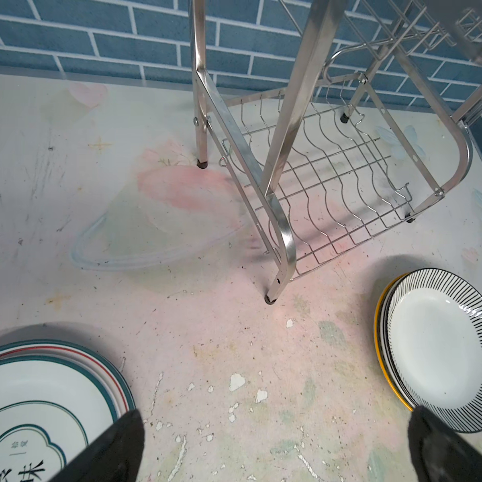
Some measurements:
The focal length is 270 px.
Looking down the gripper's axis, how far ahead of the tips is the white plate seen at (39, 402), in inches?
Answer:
4.5 in
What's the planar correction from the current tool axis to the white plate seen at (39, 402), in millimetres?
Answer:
left: 232 mm; down: 150 mm
